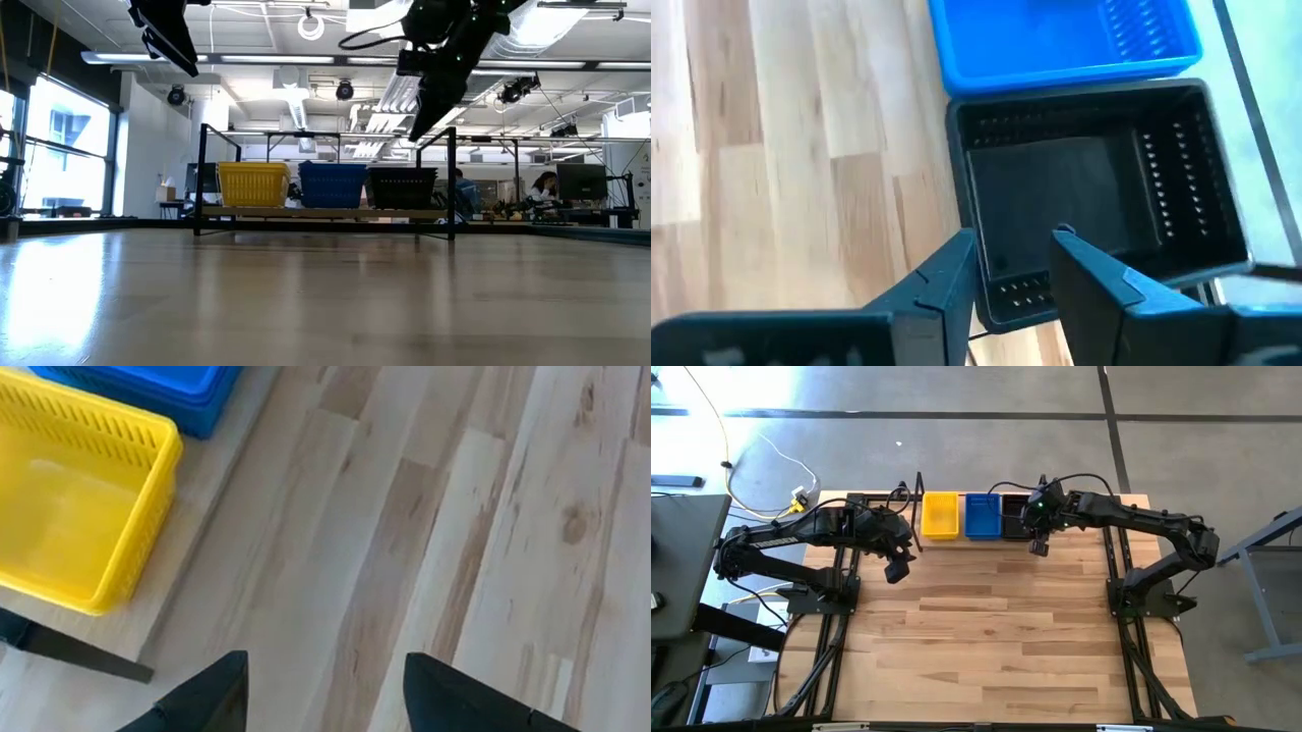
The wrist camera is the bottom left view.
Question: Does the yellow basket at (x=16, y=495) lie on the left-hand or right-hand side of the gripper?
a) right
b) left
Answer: b

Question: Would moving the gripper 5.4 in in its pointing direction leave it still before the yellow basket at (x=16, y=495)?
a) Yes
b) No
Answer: a

